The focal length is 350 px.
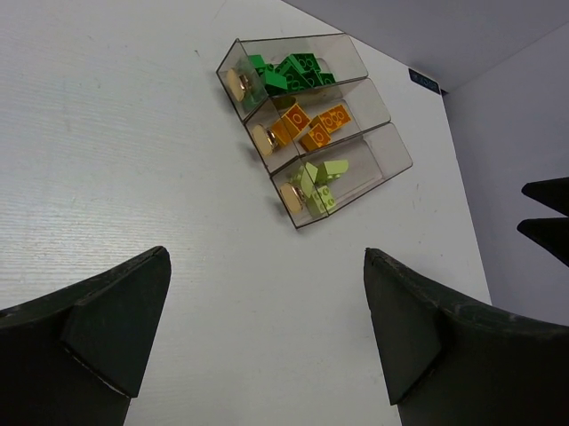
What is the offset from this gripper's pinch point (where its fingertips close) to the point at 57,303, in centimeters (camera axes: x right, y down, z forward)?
(-4.8, 0.5, -6.5)

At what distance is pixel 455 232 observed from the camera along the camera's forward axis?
0.670 metres

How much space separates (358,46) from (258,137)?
38.1 cm

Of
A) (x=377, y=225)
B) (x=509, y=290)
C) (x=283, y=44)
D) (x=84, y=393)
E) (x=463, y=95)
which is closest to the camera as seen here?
(x=84, y=393)

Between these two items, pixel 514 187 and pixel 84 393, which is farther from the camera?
pixel 514 187

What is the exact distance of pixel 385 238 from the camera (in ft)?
1.817

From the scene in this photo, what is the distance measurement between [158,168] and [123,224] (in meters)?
0.074

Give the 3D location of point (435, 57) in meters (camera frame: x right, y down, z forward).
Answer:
(0.337, -0.342, 0.742)

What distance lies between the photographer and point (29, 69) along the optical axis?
1.109 ft

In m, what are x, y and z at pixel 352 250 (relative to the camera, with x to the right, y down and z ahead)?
(0.108, 0.050, 0.506)

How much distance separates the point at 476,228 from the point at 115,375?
0.819 m

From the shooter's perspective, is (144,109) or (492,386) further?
(144,109)

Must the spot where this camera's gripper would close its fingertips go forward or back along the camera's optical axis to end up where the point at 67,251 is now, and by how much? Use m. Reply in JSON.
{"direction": "forward", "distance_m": 0.163}

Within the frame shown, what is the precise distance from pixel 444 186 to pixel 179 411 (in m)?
0.615

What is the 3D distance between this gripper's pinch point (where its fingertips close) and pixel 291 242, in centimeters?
30.3

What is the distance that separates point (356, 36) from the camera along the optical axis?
675mm

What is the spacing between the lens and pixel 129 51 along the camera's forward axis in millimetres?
401

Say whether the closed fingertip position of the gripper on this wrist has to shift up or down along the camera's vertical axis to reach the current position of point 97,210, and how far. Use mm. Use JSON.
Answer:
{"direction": "up", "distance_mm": 22}

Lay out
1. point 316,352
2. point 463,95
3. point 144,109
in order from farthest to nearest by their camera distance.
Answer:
point 463,95, point 316,352, point 144,109

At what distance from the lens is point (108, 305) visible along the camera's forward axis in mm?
97

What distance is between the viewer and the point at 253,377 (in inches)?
14.76

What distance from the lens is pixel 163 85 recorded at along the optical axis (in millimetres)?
413

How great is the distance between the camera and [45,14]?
1.184 feet

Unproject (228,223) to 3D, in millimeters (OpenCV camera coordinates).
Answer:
(-57, 8, 410)

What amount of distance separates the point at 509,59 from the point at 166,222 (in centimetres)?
80.3

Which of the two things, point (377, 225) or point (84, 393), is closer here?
point (84, 393)

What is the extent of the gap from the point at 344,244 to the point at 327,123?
0.183 meters
